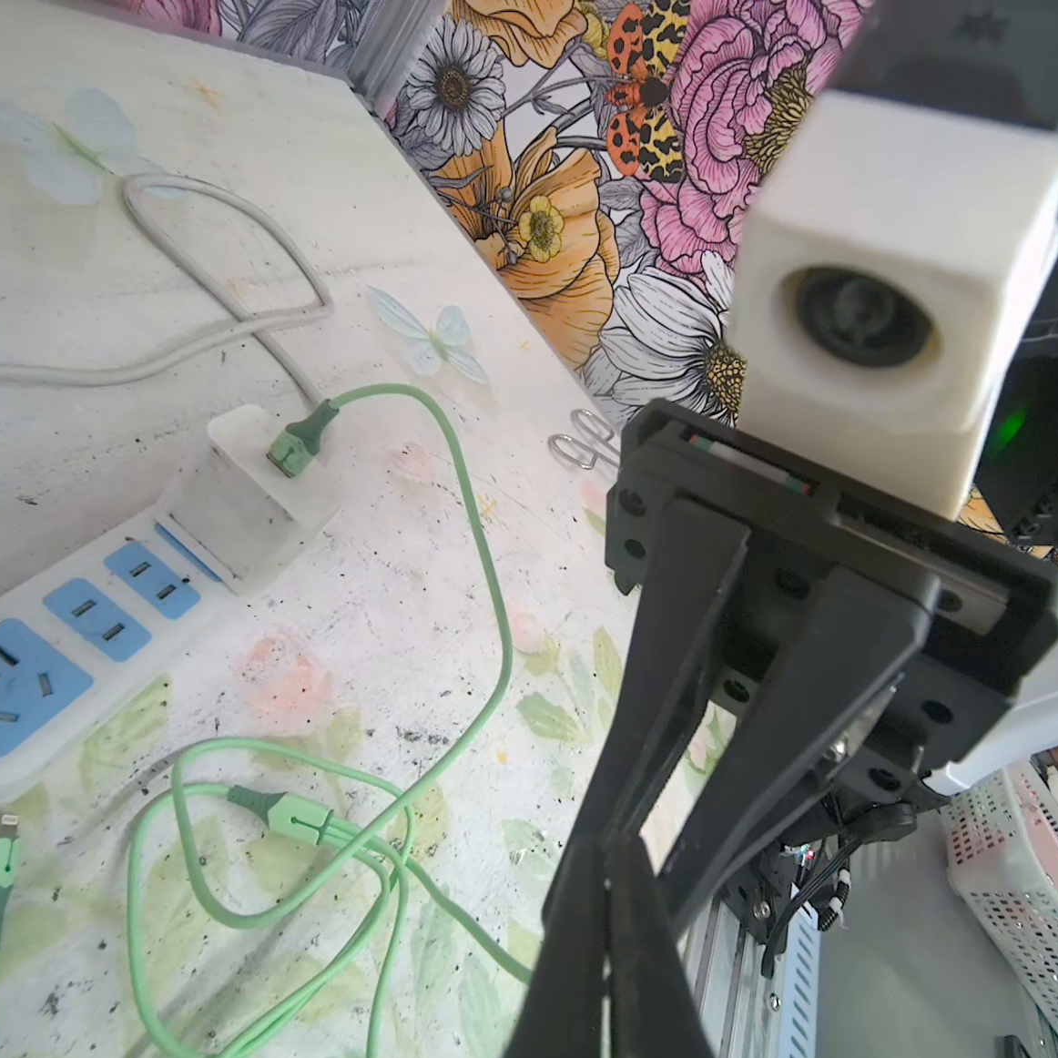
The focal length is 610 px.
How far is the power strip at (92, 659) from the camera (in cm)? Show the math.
Real span ≈ 5.4 cm
Edges: (31, 578), (125, 703)
Span in the image = √((125 - 31)² + (703 - 578)²) = 156 px
Depth = focal length × real span / span in the image = 610 × 5.4 / 156 = 21.1 cm
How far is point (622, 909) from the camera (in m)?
0.08
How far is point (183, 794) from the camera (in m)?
0.23
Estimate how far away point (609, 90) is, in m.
0.64
